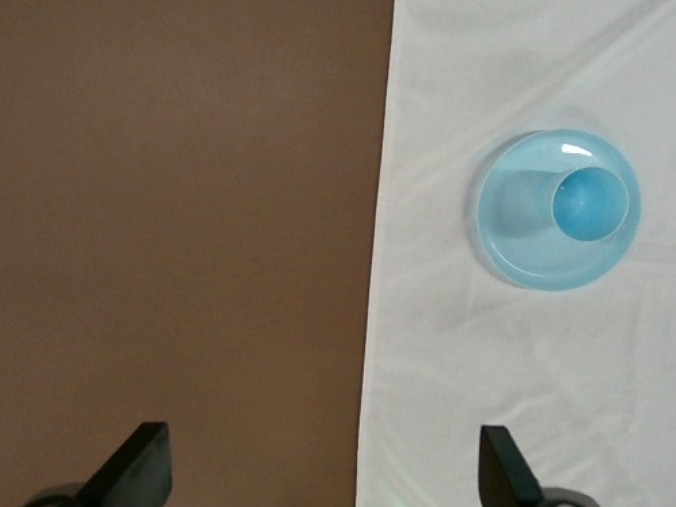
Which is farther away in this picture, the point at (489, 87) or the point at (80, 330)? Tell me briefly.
The point at (80, 330).
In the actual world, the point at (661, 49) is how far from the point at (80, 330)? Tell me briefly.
Around 75.1 cm, point to point.
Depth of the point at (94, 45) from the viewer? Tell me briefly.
That's 59.4 cm.
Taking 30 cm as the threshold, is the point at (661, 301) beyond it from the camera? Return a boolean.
True
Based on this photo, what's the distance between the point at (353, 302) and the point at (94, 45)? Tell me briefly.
Just about 41.4 cm.
